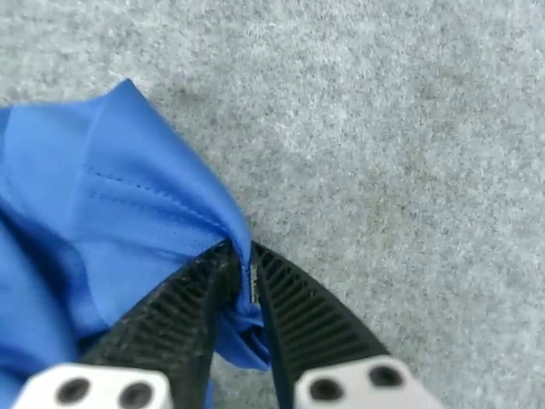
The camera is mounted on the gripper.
The camera sees point <375, 198> at a depth of 0.17 m.
The depth gap between point <247, 102> and the farther point <534, 190> is 0.03 m.
The front-to-back separation from point <163, 328> back to point <345, 222> is 0.08 m.
